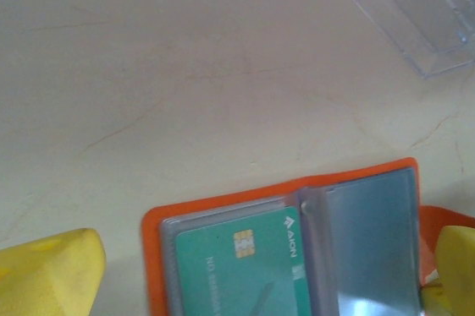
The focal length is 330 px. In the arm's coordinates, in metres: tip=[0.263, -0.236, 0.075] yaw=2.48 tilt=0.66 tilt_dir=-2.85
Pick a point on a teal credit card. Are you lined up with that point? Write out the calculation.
Teal credit card: at (240, 265)
Going straight down, the gripper lands at: (218, 212)
Offset right in the image ~ 0.009 m
Offset up in the image ~ -0.023 m
Image right, in the arm's axes = (cos(yaw), sin(yaw)) = (cos(2.48), sin(2.48)) = (-0.789, 0.614)
Image up, in the arm's axes = (-sin(yaw), cos(yaw)) = (-0.614, -0.789)
Move = offset right * image right + offset up * image up = 0.009 * (-0.789, 0.614) + (-0.023) * (-0.614, -0.789) = (0.007, 0.024) m
Target = tip + move = (0.263, -0.236) + (0.007, 0.024) = (0.270, -0.212) m
Length of the move = sqrt(0.007**2 + 0.024**2) = 0.025 m
Lined up (within 0.02 m)? 0.025 >= 0.02, so no
